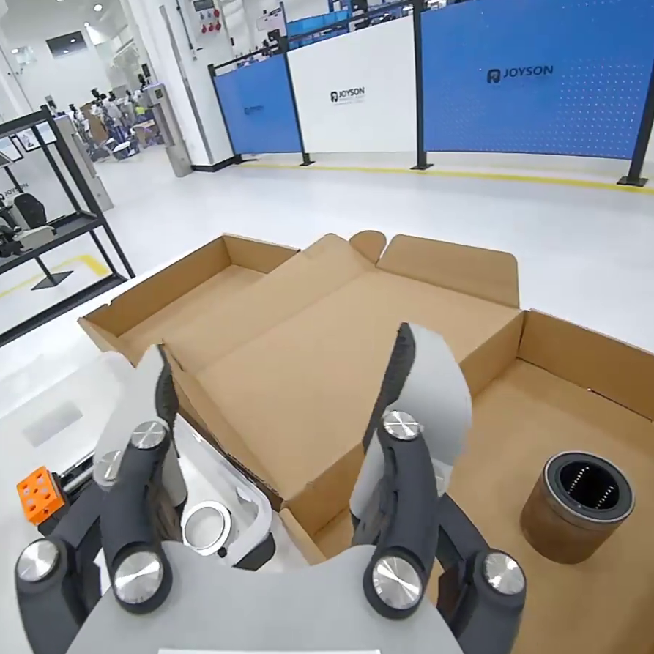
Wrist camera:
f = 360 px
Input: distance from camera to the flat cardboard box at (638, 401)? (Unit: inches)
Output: 11.8 inches or so.
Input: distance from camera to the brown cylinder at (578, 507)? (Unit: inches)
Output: 8.0 inches or so.
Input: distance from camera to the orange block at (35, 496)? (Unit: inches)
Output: 13.5 inches or so.
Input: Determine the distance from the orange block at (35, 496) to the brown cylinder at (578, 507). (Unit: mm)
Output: Roughly 446 millimeters.
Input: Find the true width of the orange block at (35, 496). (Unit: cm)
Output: It measures about 3.6 centimeters.
